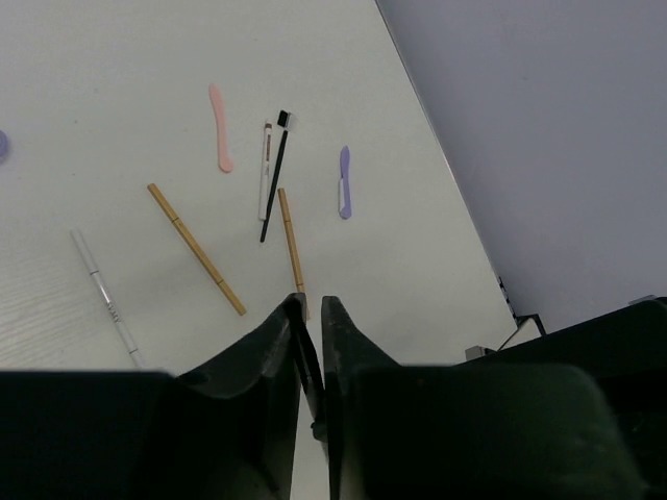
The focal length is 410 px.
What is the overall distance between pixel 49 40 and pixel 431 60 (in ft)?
1.829

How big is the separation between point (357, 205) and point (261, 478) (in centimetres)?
47.4

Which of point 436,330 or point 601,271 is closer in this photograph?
point 436,330

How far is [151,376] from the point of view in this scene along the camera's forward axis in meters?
0.035

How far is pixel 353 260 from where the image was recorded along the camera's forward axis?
1.657 ft

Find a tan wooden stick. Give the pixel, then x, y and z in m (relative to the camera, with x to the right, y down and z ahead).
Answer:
(195,248), at (-0.128, -0.008, 0.389)

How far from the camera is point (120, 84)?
0.387 meters

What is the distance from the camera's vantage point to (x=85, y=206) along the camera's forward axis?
34.5 cm

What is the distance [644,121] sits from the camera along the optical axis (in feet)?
1.708

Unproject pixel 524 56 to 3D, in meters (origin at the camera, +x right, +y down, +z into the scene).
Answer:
(0.287, -0.294, 0.593)

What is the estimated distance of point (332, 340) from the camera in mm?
98

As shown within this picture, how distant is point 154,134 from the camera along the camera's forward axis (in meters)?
0.395

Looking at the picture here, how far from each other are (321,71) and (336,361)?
541mm

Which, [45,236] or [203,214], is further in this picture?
[203,214]

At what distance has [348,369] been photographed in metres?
0.079

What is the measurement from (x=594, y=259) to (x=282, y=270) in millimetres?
486

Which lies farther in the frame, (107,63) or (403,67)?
(403,67)

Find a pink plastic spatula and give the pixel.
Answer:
[220, 128]

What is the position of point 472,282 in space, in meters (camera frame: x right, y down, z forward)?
(0.224, 0.041, 0.636)
